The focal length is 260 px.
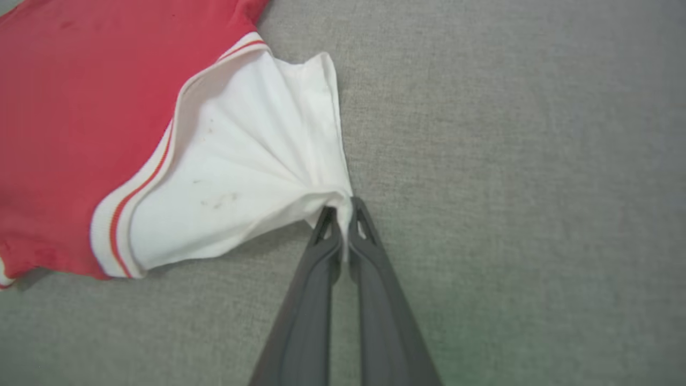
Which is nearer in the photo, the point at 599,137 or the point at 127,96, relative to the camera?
the point at 599,137

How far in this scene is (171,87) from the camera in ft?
0.530

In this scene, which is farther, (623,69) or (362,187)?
(623,69)

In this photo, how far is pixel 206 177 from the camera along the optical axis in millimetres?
133

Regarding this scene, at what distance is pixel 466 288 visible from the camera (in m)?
0.106

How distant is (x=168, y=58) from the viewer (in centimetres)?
17.0

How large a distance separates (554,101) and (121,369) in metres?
0.247

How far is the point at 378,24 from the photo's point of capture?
0.571 feet

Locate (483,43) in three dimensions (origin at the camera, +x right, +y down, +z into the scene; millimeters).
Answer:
(90, -93, 163)

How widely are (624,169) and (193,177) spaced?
215mm

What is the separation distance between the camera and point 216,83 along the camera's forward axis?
0.150m

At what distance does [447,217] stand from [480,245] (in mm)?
18

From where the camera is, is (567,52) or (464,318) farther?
(567,52)

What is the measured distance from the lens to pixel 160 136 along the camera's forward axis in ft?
0.496

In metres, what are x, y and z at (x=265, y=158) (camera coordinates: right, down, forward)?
(-0.039, -0.016, 0.136)

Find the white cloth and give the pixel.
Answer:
(241, 177)

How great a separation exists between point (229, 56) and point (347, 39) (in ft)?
0.244

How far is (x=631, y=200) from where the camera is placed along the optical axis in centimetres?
11.2
